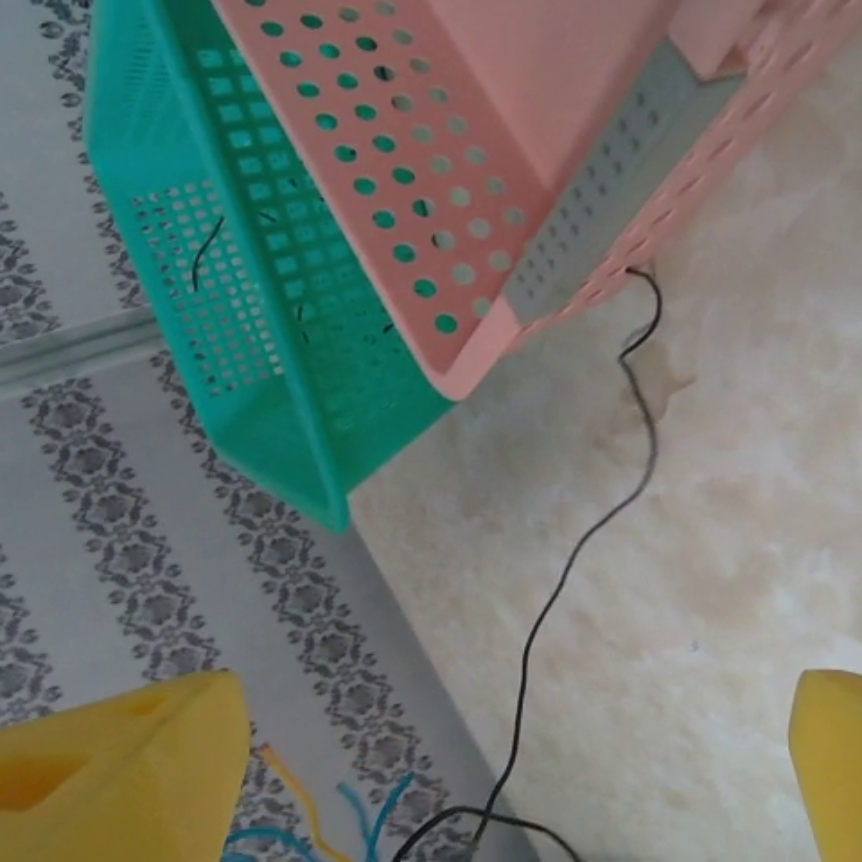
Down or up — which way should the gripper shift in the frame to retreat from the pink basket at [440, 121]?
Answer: down
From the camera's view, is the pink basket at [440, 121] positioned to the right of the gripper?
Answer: no
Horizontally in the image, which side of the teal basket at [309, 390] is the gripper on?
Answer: right
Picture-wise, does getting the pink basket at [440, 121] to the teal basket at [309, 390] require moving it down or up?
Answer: down
